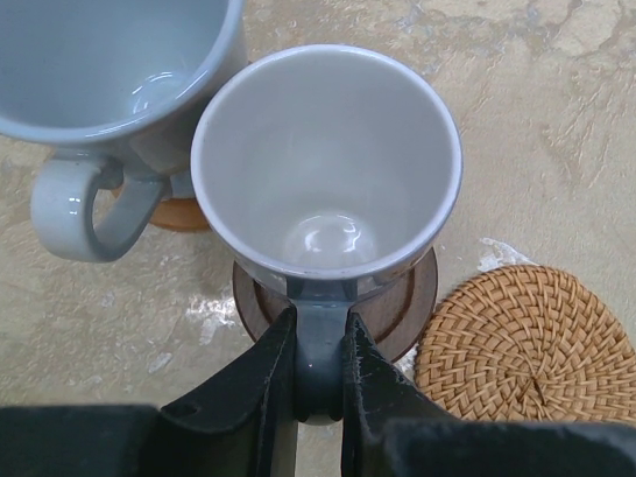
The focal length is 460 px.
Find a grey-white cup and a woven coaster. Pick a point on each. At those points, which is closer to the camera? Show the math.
Grey-white cup: pixel (98, 61), depth ≈ 16.0 cm
Woven coaster: pixel (522, 344), depth ≈ 19.6 cm
Depths: 16.0 < 19.6
Answer: grey-white cup
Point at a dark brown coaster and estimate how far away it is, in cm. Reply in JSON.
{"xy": [395, 315], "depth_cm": 19.6}
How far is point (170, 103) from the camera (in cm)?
11.0
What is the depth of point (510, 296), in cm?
19.9
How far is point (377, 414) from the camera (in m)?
0.070
